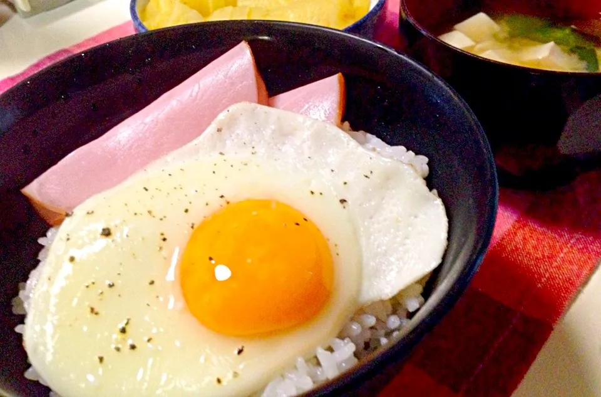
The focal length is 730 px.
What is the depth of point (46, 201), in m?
0.210
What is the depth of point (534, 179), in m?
0.236
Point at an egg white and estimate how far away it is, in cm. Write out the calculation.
Location: (156, 292)
Edge pixels: (26, 345), (349, 217)
Size in the image = sqrt((349 - 26)^2 + (345 - 217)^2) = 347 px
True size ≈ 8.9 cm
Depth = focal length * true size / size in the image = 730 * 8.9 / 347 = 18.7 cm
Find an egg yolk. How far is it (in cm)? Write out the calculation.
Location: (256, 268)
Edge pixels: (179, 280), (331, 258)
Size in the image = sqrt((331 - 179)^2 + (280 - 258)^2) = 154 px
True size ≈ 3.9 cm
Depth = focal length * true size / size in the image = 730 * 3.9 / 154 = 18.5 cm
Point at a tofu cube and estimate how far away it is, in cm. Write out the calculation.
Location: (551, 58)
Edge pixels: (519, 52), (585, 64)
Size in the image = sqrt((585 - 519)^2 + (64 - 52)^2) = 67 px
True size ≈ 2.3 cm
Depth = focal length * true size / size in the image = 730 * 2.3 / 67 = 25.1 cm
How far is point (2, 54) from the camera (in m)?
0.334
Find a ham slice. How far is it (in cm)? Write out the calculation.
Location: (148, 134)
Edge pixels: (35, 206), (255, 64)
Size in the image = sqrt((255 - 35)^2 + (206 - 64)^2) = 262 px
True size ≈ 8.0 cm
Depth = focal length * true size / size in the image = 730 * 8.0 / 262 = 22.3 cm
